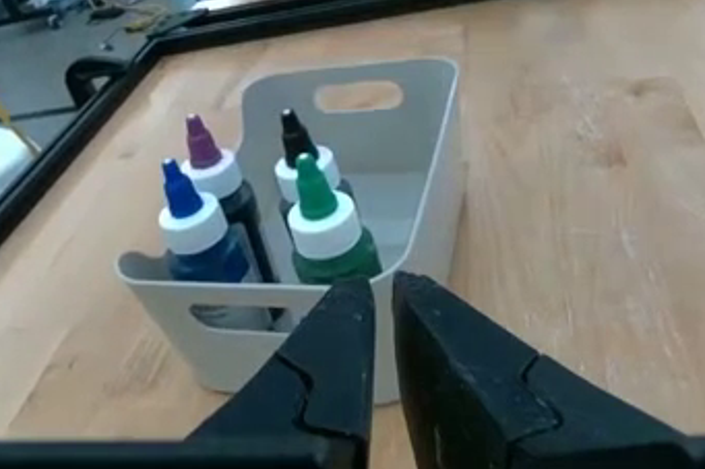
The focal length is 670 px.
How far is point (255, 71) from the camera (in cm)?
69.9
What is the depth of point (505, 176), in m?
0.43
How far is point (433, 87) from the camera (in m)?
0.41
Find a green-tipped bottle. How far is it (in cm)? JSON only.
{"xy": [333, 238], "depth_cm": 26.3}
